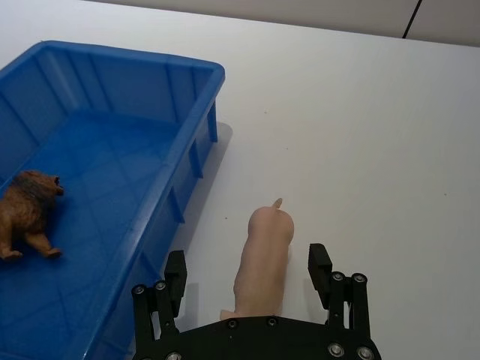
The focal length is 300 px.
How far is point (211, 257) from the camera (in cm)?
22.2
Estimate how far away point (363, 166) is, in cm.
27.9
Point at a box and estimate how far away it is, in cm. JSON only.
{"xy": [203, 71], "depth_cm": 24.8}
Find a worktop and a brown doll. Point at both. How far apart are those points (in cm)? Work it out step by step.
Worktop: at (360, 135), depth ≈ 30.5 cm
Brown doll: at (26, 211), depth ≈ 20.2 cm
Difference in the image plane ≈ 28.0 cm
Depth difference = 30.5 - 20.2 = 10.3 cm
Straight-line distance = √(difference in the image plane² + depth difference²) = √(28.0² + 10.3²) = 29.8 cm
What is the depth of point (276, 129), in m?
0.308
